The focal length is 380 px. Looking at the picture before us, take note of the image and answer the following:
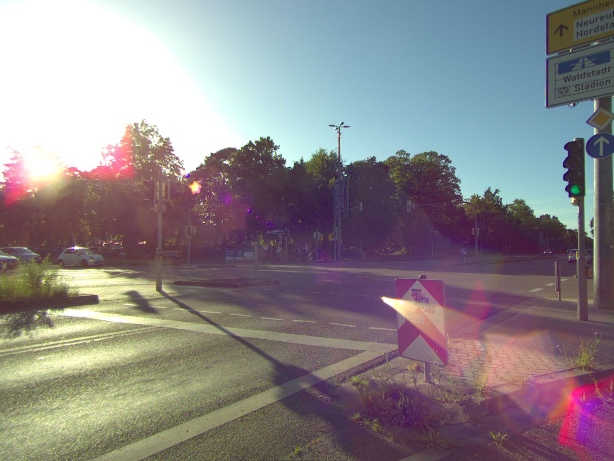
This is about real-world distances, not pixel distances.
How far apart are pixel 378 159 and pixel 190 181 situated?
33090 mm

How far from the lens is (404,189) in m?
73.3

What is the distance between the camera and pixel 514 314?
8.04 m

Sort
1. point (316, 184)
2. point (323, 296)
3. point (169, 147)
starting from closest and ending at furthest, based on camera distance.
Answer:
point (323, 296)
point (169, 147)
point (316, 184)

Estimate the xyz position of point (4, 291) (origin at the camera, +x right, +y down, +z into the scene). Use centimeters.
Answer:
(-660, 127, 793)

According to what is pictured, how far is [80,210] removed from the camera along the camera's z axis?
69.2m

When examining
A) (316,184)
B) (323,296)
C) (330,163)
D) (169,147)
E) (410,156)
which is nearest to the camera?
(323,296)

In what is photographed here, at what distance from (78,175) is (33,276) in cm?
7158

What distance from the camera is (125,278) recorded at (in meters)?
14.7

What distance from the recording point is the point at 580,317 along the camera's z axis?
7.72m

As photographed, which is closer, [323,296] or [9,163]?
[323,296]

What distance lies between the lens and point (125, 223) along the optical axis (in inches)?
1860

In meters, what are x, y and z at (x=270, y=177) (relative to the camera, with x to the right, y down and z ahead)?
(-5.46, -7.59, 56.24)

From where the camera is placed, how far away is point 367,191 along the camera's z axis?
6168 centimetres

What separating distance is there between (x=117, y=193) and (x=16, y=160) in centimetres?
3611

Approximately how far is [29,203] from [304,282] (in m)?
72.7

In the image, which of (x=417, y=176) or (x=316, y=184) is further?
(x=417, y=176)

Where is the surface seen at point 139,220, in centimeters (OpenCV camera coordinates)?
(-2211, -128, 4873)

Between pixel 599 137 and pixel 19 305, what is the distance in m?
13.6

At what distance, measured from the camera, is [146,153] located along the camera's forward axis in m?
49.3

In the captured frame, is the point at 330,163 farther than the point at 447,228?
No

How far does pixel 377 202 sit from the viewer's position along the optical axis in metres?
63.2

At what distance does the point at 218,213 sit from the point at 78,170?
131ft
